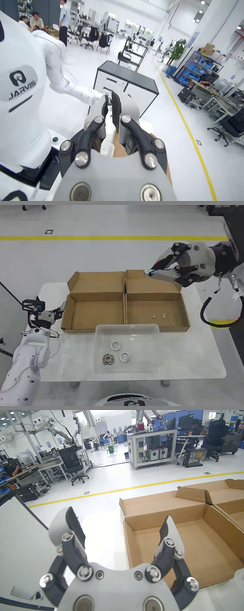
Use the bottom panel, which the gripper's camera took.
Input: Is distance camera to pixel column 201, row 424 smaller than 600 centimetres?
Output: Yes
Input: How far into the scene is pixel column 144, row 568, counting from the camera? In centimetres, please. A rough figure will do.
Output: Roughly 6 centimetres
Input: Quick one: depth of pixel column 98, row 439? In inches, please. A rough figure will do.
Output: Roughly 223 inches
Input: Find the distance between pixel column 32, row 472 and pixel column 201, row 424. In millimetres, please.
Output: Roughly 5964 millimetres
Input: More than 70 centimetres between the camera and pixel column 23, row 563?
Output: No
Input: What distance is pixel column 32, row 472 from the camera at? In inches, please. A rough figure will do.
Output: Roughly 119 inches
